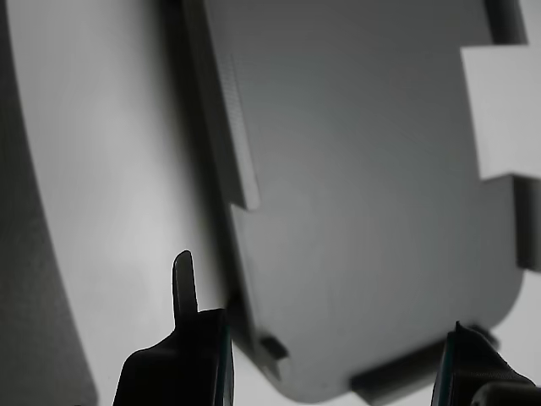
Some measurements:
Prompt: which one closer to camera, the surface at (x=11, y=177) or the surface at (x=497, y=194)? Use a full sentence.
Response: Weighing the surface at (x=11, y=177) against the surface at (x=497, y=194) for camera distance, the nearer is the surface at (x=11, y=177).

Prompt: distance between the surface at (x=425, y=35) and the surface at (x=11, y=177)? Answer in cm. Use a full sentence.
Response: The straight-line distance between the surface at (x=425, y=35) and the surface at (x=11, y=177) is 21.2 centimetres.

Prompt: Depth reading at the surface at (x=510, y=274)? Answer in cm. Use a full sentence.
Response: The depth at the surface at (x=510, y=274) is 31.8 centimetres.

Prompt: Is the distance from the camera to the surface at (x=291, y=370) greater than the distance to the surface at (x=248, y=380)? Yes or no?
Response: No

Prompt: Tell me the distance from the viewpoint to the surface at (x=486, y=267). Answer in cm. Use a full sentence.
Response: The surface at (x=486, y=267) lies at roughly 30.7 centimetres from the camera.

